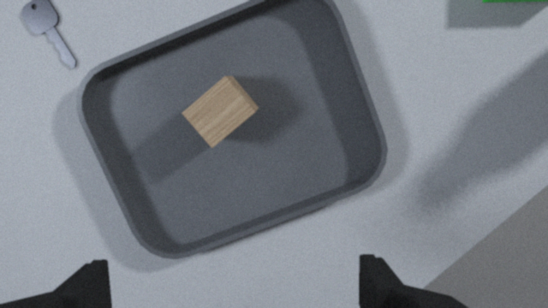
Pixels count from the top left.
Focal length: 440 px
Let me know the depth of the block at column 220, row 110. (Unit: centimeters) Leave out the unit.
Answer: 27.1
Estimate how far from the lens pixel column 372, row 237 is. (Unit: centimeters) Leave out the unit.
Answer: 32.7
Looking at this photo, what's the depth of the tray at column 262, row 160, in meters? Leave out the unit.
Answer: 0.316
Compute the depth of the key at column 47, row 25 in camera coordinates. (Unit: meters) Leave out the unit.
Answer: 0.303
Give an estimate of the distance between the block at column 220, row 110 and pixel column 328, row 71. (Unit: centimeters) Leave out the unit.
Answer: 8.3
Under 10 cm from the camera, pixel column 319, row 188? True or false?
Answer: False
